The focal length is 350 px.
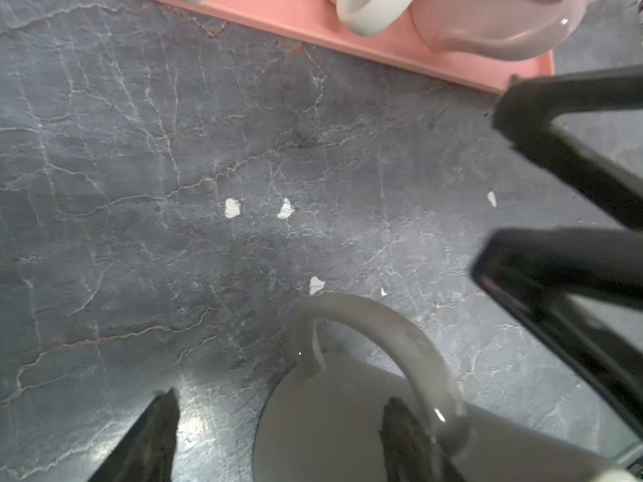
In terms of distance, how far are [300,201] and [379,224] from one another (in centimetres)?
5.7

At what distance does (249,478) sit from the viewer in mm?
162

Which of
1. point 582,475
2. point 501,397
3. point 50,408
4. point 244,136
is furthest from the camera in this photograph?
point 501,397

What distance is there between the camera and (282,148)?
0.177m

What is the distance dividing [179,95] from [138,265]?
7.3 centimetres

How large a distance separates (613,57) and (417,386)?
567mm

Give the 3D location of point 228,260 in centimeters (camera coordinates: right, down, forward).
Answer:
(-4.3, 0.8, 15.8)

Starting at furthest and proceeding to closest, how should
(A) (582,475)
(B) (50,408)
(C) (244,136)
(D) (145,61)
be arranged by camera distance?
(C) (244,136), (D) (145,61), (B) (50,408), (A) (582,475)

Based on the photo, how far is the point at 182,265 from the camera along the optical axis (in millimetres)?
145

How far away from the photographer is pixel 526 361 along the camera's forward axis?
0.307m

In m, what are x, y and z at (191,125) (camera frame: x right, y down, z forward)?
(-0.059, -0.049, 0.149)

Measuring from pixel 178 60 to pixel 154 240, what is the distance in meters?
0.077

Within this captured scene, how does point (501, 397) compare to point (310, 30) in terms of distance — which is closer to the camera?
point (310, 30)

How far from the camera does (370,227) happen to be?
212 millimetres

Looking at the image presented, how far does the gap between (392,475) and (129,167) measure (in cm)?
13.2

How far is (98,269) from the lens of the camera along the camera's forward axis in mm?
126

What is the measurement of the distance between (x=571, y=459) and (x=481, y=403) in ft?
0.602

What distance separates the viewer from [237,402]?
0.159 meters

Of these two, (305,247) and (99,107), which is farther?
(305,247)

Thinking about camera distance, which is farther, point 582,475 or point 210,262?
point 210,262

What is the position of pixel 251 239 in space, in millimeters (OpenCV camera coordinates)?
(-34, -1, 165)

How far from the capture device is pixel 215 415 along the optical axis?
0.153 m

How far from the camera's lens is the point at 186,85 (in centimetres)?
14.7
